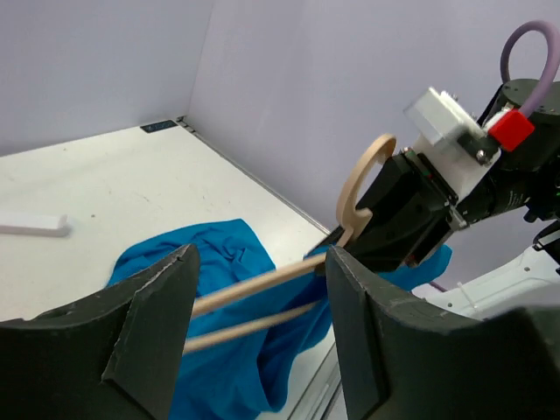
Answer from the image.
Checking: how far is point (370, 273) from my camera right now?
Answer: 10.8 cm
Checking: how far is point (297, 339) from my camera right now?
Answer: 34.9 cm
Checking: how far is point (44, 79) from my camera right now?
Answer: 64.0 cm
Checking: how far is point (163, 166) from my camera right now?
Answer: 81.0 cm
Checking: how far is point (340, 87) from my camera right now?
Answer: 76.3 cm
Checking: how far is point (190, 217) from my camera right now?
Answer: 72.2 cm
